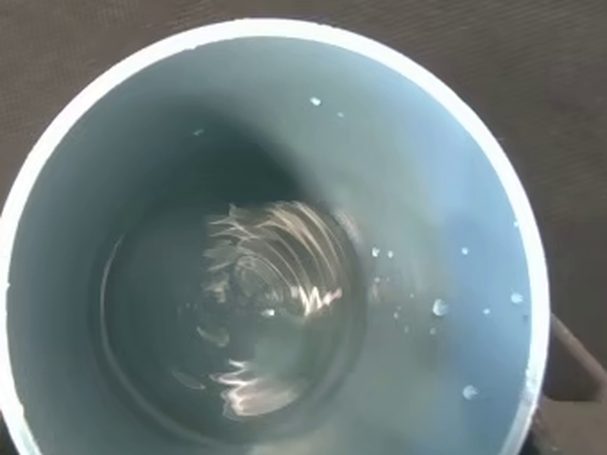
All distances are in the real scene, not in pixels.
How much distance lies between the spot at pixel column 36, row 92 and the spot at pixel column 561, row 138, point to point? No need to be exact.
~162 mm.
How much distance lies between the spot at pixel column 17, row 163 and the spot at pixel column 25, row 33, point to point? No need to be exact.
~44 mm.
How much distance lies between the spot at pixel column 504, row 27 and the spot at pixel column 162, row 6, point to point? No need to be exact.
~105 mm.
i need the depth for the spot at pixel column 36, row 92
No need to be exact.
~177 mm.
How far is the spot at pixel column 504, row 27 from where the picture was taken? No need to be exact.
~191 mm.
Estimate how far from the lens the spot at pixel column 316, row 15 is. No need to be exact.
~187 mm.
what is distance of the spot at pixel column 561, row 138 to the camera
No need to be exact.
~188 mm.
depth from camera for the spot at pixel column 17, row 163
No need to be exact.
~174 mm.
